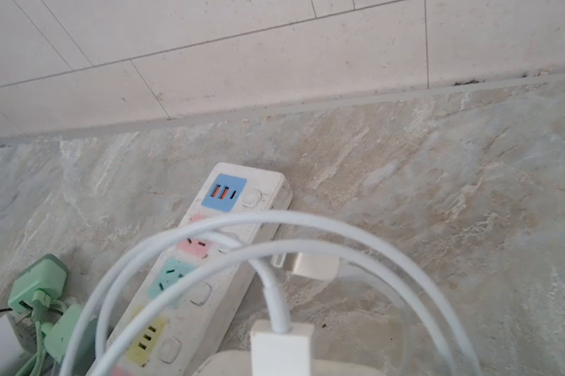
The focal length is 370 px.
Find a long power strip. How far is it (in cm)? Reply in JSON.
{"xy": [182, 335], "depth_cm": 26.7}
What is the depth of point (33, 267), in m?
0.368
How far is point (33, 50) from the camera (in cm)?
47.4
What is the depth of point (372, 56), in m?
0.375
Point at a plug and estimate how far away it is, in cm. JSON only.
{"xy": [281, 353], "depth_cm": 7.8}
